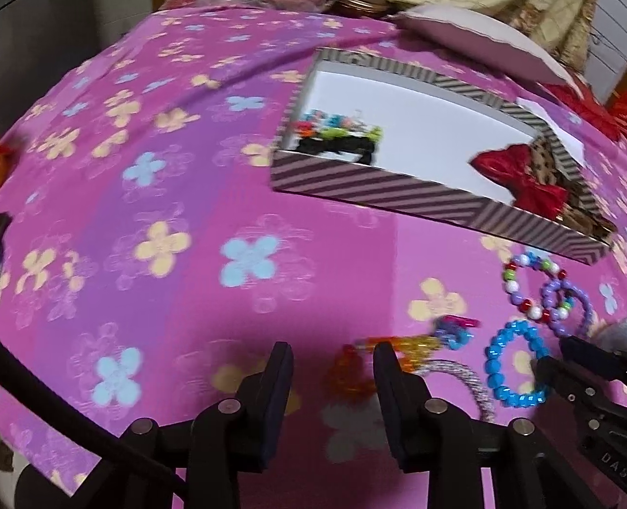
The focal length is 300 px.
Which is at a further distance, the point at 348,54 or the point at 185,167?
the point at 348,54

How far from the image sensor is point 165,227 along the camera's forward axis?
0.617ft

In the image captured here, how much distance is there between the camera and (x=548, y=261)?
7.68 inches

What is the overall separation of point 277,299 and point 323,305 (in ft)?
0.09

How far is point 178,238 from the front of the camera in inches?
7.28

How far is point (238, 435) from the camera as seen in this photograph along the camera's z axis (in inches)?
2.66

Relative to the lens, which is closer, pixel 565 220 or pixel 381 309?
pixel 381 309

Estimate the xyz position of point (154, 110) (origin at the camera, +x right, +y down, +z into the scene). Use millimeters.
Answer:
(-167, -152, 251)

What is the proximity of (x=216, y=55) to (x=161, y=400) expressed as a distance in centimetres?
44.5

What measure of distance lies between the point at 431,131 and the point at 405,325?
0.22m

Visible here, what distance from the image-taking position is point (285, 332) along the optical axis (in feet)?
0.52

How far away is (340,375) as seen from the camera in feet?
0.49

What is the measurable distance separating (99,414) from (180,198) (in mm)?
157

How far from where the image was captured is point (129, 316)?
0.15 metres

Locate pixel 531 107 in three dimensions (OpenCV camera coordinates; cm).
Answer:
(37.3, -26.9, 36.9)

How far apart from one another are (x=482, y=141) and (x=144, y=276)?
355mm

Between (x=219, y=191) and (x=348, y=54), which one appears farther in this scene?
(x=348, y=54)

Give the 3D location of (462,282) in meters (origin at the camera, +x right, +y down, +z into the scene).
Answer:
(0.103, 0.019, 0.186)

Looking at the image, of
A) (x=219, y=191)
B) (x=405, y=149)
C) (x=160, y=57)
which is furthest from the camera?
(x=160, y=57)

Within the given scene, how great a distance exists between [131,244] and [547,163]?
0.38 metres

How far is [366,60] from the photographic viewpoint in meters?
0.31

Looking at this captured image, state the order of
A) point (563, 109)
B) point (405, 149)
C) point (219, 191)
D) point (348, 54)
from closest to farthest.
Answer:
1. point (219, 191)
2. point (405, 149)
3. point (348, 54)
4. point (563, 109)

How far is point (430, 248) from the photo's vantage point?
0.20m
